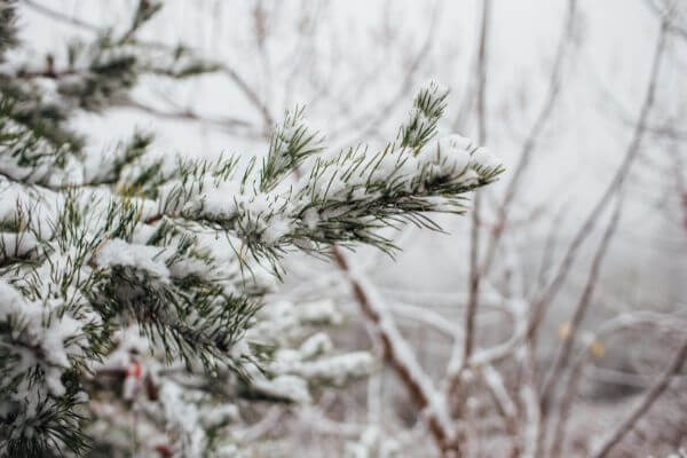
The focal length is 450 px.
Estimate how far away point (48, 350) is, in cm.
31.3
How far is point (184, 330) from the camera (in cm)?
37.5
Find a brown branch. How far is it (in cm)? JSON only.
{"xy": [605, 197], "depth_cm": 107.9}
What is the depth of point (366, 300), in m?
1.314
